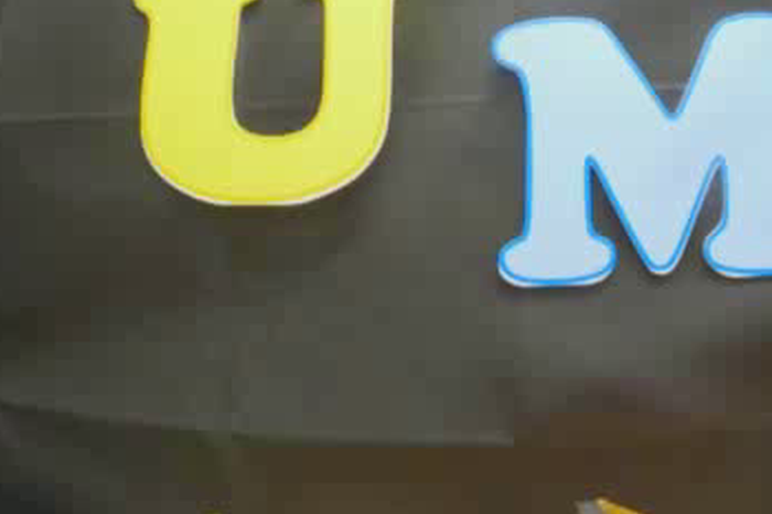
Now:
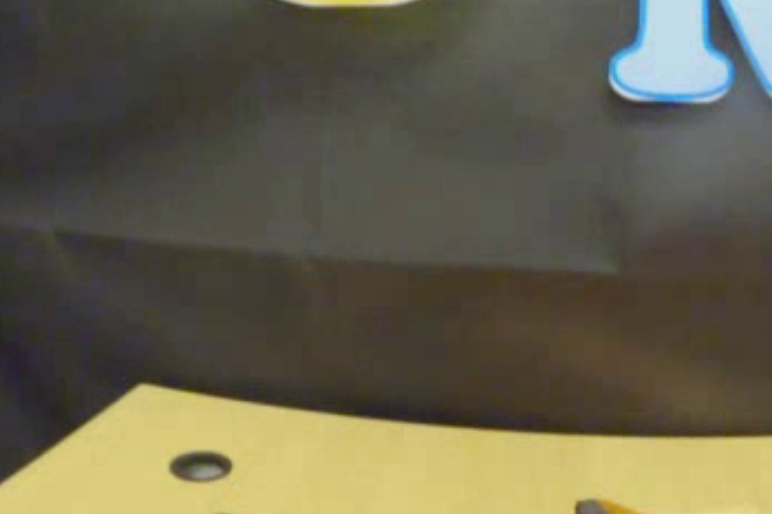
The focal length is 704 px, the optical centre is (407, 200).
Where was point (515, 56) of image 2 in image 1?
[411, 246]
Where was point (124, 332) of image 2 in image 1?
[63, 493]
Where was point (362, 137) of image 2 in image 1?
[269, 325]
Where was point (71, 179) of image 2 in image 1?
[7, 354]
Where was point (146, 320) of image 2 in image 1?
[82, 484]
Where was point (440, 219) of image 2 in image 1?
[344, 399]
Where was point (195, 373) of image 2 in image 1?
out of view
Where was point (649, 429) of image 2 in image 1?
out of view
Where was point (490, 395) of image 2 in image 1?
out of view
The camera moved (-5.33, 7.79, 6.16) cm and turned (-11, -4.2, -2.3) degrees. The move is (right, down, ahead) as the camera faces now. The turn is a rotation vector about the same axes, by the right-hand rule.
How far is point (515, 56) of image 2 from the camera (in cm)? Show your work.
In image 1: (411, 246)
Lens distortion: too large to triangulate
Estimated depth ~ 70.5 cm
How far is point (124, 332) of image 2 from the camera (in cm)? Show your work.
In image 1: (63, 493)
Lens distortion: too large to triangulate
Estimated depth ~ 78.4 cm
